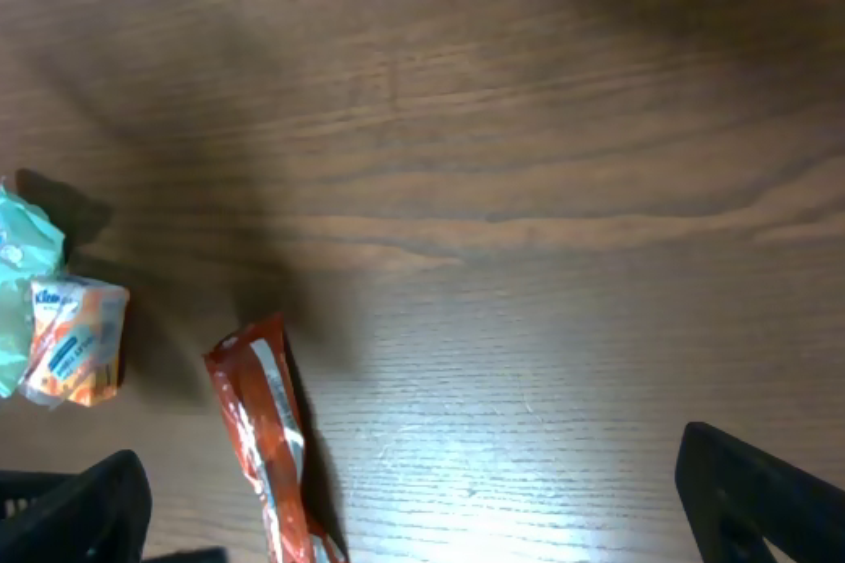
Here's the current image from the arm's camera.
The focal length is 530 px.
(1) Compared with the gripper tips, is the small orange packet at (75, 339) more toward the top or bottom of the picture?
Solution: Top
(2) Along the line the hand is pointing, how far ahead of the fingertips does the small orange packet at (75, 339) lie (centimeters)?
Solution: 19.8 cm
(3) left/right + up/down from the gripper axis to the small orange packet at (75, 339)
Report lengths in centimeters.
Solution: Left 19.2 cm, down 8.5 cm
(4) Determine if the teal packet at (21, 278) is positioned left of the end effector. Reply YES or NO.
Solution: YES
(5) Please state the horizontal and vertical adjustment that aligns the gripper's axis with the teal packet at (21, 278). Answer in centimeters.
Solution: Left 22.5 cm, down 5.2 cm
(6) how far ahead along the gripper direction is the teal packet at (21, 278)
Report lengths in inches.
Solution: 8.4 in
